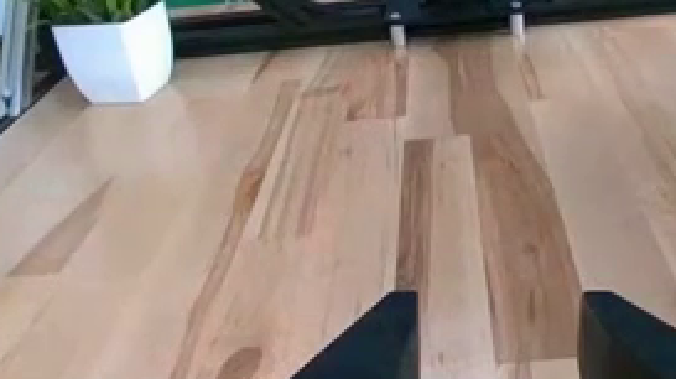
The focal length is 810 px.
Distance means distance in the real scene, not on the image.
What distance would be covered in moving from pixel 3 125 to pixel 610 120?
0.46 meters

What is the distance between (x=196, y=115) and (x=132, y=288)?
0.23 metres

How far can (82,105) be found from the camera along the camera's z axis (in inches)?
26.96

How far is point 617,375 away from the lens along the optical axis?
86 mm

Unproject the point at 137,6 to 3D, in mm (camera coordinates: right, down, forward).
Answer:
(-149, -139, 640)

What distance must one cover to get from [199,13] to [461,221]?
0.46 m

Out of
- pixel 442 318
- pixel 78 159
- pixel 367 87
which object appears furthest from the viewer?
pixel 367 87

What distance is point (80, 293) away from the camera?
0.43m

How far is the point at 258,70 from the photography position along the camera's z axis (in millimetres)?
703

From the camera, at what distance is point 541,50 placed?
0.65 metres

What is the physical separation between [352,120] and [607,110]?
178 mm

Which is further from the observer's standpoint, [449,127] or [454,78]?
[454,78]

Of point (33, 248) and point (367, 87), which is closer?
point (33, 248)

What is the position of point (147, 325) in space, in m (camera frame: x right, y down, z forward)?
(-0.089, 0.065, 0.400)

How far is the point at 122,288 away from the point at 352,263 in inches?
4.69

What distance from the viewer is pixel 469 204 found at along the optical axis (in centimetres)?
45.3

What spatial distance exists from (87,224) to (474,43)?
359 millimetres

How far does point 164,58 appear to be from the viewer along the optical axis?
68.6 cm

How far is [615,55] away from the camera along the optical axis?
62.0cm

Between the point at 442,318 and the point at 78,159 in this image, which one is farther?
the point at 78,159

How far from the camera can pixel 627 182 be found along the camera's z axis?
0.45 metres

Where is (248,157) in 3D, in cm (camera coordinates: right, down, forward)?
(-5.7, -2.1, 55.1)

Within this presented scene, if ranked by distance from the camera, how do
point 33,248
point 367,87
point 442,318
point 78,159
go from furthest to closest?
point 367,87 > point 78,159 > point 33,248 > point 442,318
